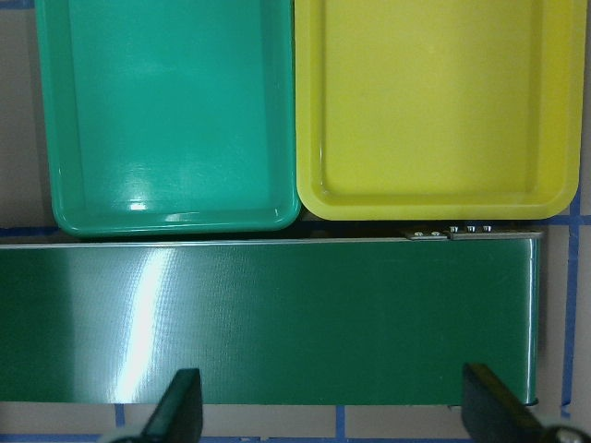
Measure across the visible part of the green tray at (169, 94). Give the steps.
Real size ≈ 24.9 cm
Edge pixels: (45, 118), (293, 110)
Size in pixels = sqrt((293 - 45)^2 + (118 - 110)^2) = 248 px
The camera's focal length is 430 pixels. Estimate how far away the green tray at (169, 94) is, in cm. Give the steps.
Distance from the camera = focal length * real size / size in pixels = 430 * 24.9 / 248 = 43.2 cm
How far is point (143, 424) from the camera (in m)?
0.484
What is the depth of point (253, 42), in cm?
43.1
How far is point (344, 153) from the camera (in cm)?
43.7
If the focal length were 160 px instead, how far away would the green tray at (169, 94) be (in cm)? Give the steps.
Distance from the camera = focal length * real size / size in pixels = 160 * 24.9 / 248 = 16.1 cm
